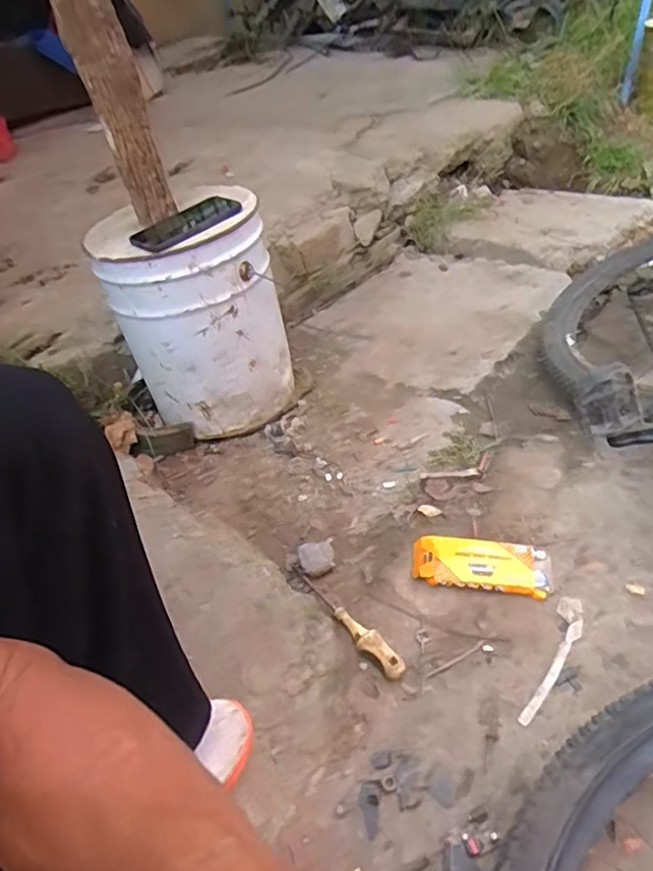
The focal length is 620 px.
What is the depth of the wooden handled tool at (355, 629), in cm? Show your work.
Edges: (297, 571), (402, 676)
Real size across the view ~ 19.5 cm
Apparent size = sqrt((402 - 297)**2 + (676 - 571)**2) = 148 px
Depth = focal length * real size / apparent size = 620 * 19.5 / 148 = 81.7 cm
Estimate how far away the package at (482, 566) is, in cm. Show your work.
Edges: (411, 556), (551, 574)
Real size across the view ~ 19.6 cm
Apparent size = sqrt((551 - 411)**2 + (574 - 556)**2) = 141 px
Depth = focal length * real size / apparent size = 620 * 19.6 / 141 = 86.2 cm
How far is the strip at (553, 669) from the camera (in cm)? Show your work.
Edges: (581, 619), (522, 726)
Real size across the view ~ 14.7 cm
Apparent size = sqrt((581 - 522)**2 + (726 - 619)**2) = 122 px
Depth = focal length * real size / apparent size = 620 * 14.7 / 122 = 74.7 cm
